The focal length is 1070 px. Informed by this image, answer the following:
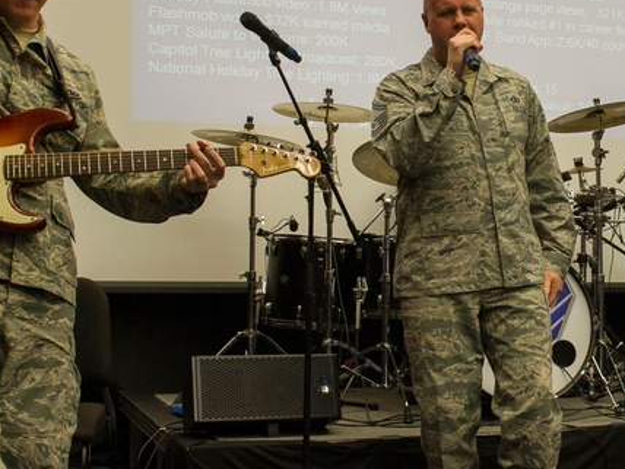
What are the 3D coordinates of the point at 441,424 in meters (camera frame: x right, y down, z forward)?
(0.38, 0.56, 3.09)

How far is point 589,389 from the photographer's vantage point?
15.7 feet

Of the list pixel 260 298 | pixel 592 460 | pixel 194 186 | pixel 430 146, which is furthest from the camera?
pixel 260 298

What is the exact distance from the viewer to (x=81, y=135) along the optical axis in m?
2.62

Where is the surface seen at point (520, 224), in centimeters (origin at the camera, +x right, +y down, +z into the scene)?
(61, -3, 312)

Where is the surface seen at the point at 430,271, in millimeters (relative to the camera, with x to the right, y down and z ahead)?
(343, 106, 3105)

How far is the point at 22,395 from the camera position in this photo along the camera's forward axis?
235cm

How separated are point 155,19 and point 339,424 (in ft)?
7.34

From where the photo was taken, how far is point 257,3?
525 centimetres

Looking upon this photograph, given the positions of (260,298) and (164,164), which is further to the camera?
(260,298)

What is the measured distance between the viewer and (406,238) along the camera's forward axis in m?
3.21

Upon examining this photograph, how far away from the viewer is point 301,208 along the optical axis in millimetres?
5397

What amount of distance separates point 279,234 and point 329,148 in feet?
1.73

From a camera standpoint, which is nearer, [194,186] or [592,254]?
[194,186]

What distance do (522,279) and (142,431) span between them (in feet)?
6.26

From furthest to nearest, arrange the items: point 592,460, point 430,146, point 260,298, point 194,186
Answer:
point 260,298, point 592,460, point 430,146, point 194,186

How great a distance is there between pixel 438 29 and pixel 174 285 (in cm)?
246

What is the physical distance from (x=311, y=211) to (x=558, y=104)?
285 cm

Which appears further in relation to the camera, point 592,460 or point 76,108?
point 592,460

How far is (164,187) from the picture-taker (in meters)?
2.57

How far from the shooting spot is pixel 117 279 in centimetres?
522

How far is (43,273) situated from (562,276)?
156cm

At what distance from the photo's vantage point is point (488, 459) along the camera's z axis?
12.6 feet
